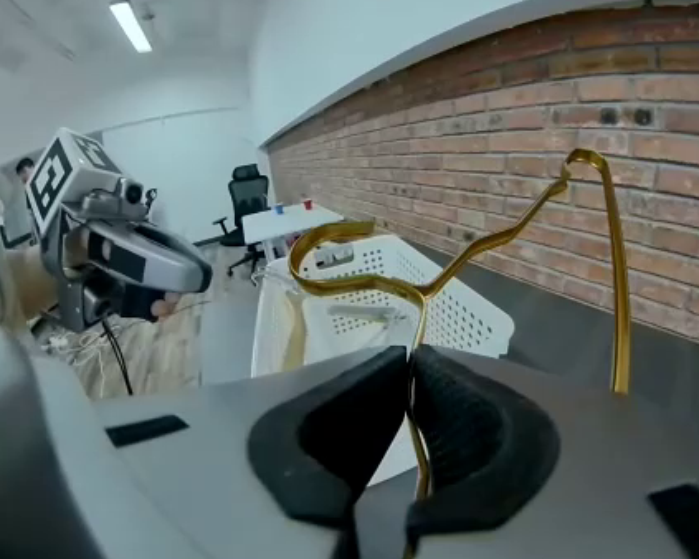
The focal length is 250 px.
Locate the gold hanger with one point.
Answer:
(622,298)

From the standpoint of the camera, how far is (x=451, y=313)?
339mm

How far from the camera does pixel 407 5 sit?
16.38 inches

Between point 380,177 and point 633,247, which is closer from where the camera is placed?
point 633,247

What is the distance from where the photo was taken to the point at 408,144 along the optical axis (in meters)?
0.82

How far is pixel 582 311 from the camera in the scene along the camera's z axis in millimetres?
436

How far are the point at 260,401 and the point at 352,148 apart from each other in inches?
53.71

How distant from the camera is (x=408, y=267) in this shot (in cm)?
45.5

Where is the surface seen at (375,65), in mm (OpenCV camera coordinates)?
(52, -693, 633)

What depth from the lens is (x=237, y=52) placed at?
9.338 ft

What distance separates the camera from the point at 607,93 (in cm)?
22.6

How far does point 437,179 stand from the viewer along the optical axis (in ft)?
2.51

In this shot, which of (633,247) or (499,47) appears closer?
(633,247)

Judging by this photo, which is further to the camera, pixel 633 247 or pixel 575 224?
pixel 575 224

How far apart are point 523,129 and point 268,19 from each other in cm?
266.2

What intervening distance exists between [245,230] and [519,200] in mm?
1575

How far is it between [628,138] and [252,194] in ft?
10.05

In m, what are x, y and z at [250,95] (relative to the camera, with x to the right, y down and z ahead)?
(-1.682, -2.684, 3.198)
